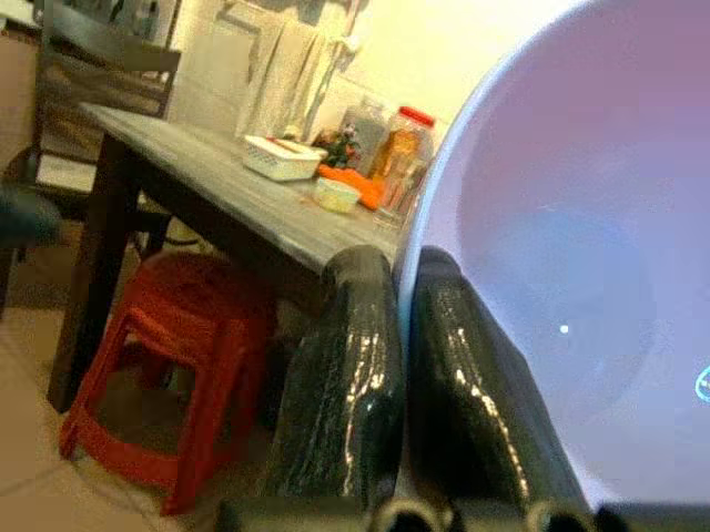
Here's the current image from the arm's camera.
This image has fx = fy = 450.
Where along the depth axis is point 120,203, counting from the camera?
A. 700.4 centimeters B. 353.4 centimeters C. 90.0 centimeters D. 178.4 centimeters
C
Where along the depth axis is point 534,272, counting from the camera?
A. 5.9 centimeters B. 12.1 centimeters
B
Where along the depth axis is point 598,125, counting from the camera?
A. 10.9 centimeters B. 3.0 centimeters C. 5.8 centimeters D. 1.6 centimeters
A
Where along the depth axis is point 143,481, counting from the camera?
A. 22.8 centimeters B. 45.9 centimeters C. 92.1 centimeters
C
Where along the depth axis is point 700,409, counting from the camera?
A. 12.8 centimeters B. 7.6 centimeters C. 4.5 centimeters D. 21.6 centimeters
A
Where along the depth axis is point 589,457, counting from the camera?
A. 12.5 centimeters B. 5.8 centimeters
A
